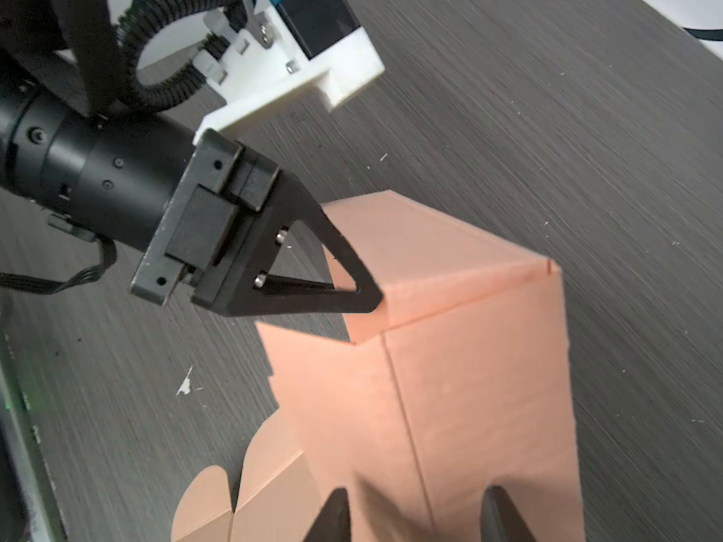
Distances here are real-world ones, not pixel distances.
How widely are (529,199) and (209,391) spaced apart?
0.995ft

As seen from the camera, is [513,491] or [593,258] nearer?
[513,491]

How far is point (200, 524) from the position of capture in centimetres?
28.5

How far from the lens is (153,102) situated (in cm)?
18.4

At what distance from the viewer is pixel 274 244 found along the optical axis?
0.19 metres

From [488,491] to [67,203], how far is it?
0.610 feet

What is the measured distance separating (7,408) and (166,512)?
5.72 inches

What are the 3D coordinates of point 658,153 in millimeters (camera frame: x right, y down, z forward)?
(288, -107, 360)

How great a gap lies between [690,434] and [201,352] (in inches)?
14.58

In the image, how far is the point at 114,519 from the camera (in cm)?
29.9

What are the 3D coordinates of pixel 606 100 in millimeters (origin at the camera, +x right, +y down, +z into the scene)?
(254, -166, 392)

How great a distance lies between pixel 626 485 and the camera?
259 mm

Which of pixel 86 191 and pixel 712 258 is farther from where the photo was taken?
pixel 712 258

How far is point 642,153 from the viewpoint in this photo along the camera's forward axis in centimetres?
36.3

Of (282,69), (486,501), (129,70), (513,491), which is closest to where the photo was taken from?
(486,501)

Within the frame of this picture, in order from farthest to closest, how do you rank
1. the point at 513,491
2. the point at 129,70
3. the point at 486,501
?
the point at 129,70
the point at 513,491
the point at 486,501

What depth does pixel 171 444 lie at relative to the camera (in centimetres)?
31.4

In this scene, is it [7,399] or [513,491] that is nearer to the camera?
[513,491]

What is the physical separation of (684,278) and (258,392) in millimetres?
356

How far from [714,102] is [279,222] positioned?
0.47 metres

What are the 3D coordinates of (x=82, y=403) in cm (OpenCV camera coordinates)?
(-20.2, 9.2, 33.5)

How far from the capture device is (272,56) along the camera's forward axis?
0.20 meters

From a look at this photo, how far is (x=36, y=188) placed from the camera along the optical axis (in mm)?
179
